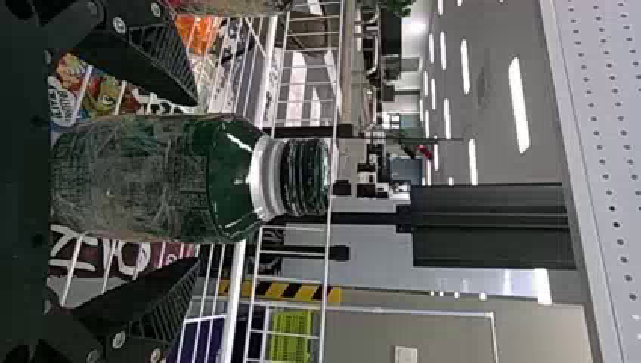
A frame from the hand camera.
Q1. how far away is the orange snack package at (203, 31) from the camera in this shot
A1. about 45.6 cm

